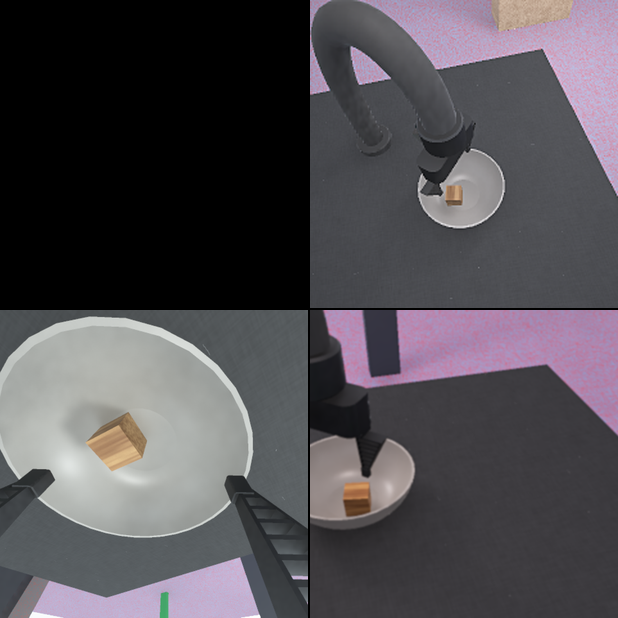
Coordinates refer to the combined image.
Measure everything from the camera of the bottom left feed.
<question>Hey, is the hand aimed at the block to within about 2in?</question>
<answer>Yes.</answer>
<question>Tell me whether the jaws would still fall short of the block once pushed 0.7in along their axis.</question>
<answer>Yes.</answer>
